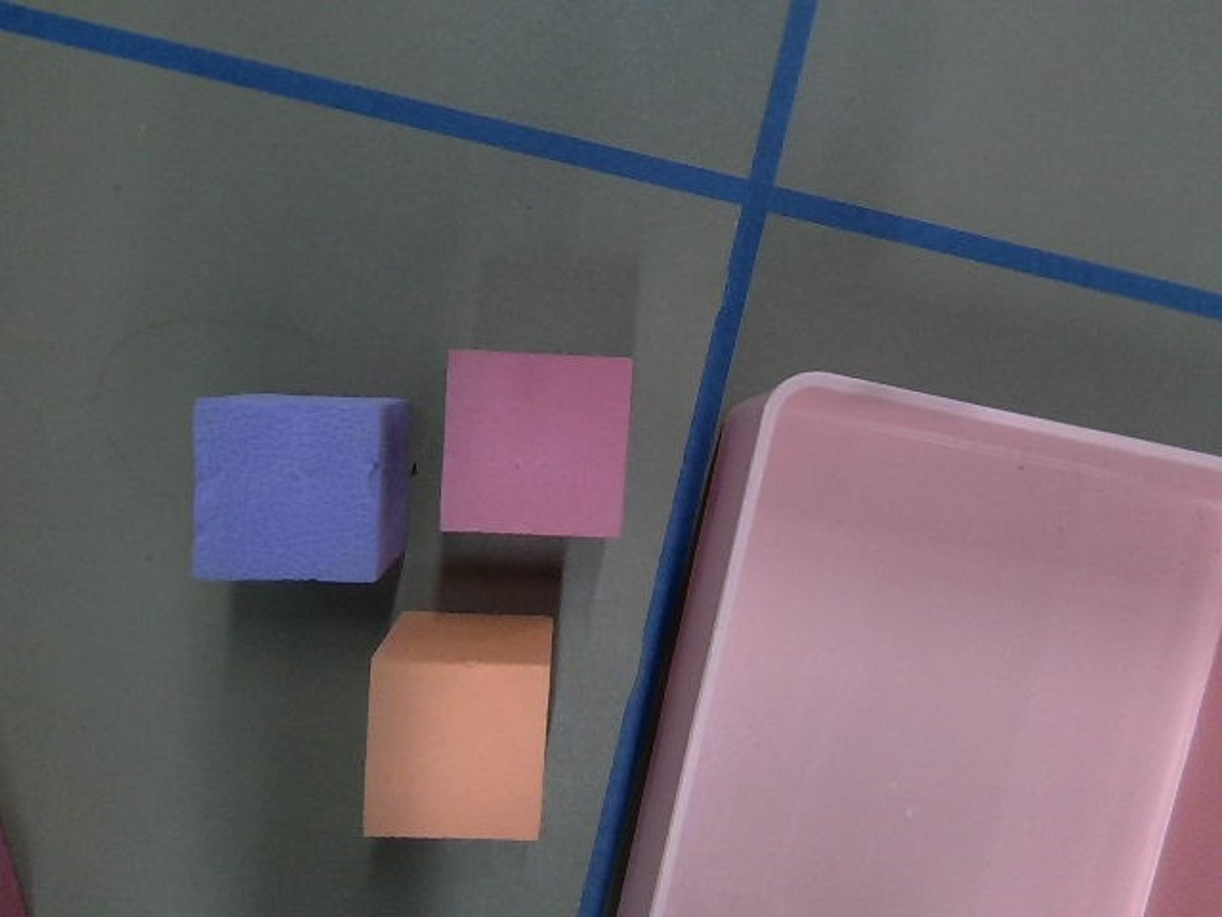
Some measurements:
Someone told to hand over the left one of the pink cube at (537, 421) and the purple cube at (298, 472), as seen in this photo, gives the pink cube at (537, 421). Was that wrong?
yes
If you stuck a marker halfway between the pink cube at (537, 421) and the purple cube at (298, 472), which side of the marker would the purple cube at (298, 472) be on, left or right?
left
Going from the top of the image toward the bottom, which do you get to later: the orange cube at (461, 682) or the purple cube at (298, 472)?
the orange cube
